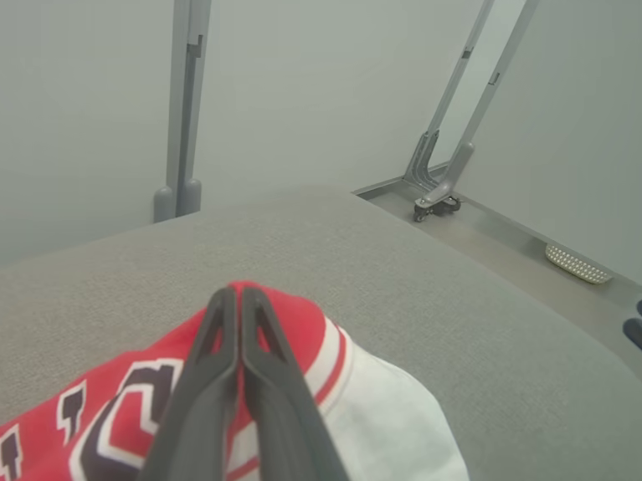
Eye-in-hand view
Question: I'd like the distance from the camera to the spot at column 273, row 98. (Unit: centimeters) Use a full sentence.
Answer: From where the picture was taken, the spot at column 273, row 98 is about 86.7 cm away.

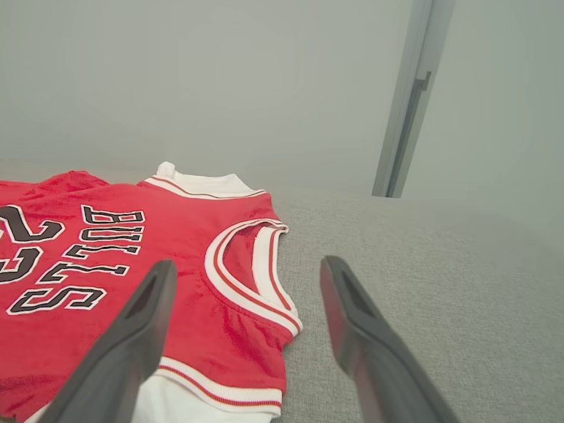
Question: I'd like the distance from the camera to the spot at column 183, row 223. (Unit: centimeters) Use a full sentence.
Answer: From where the picture was taken, the spot at column 183, row 223 is about 35.0 cm away.

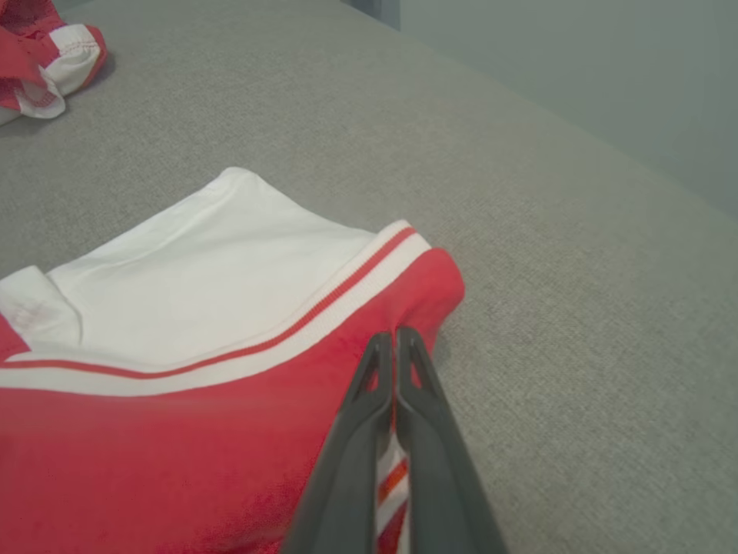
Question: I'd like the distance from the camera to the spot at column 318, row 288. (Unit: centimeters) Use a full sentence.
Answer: From where the picture was taken, the spot at column 318, row 288 is about 15.1 cm away.

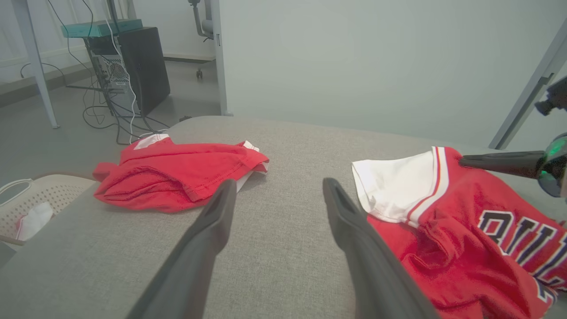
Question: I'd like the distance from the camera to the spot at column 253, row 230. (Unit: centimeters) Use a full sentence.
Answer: From where the picture was taken, the spot at column 253, row 230 is about 24.6 cm away.

